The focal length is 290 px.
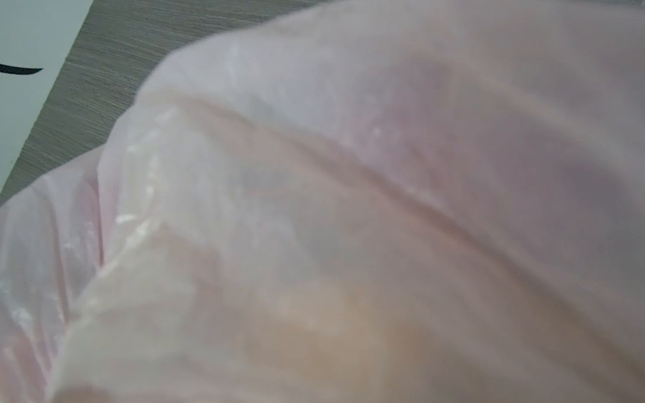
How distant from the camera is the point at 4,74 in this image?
0.329m

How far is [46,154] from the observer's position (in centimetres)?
29.0

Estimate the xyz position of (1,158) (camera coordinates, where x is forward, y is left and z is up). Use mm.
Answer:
(345, 379, 47)

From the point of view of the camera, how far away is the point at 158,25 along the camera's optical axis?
0.283 meters

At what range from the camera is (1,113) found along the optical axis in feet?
1.101

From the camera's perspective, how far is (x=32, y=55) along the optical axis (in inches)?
13.56

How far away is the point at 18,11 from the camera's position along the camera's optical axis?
0.326m

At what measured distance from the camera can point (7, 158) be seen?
0.349m

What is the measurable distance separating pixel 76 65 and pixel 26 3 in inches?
4.15

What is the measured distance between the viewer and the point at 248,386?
0.076 m

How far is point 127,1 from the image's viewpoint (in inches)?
11.99

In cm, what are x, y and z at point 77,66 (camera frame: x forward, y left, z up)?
(30.6, 25.3, 13.1)

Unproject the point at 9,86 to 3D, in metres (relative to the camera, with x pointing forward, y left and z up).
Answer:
(0.335, 0.355, 0.123)
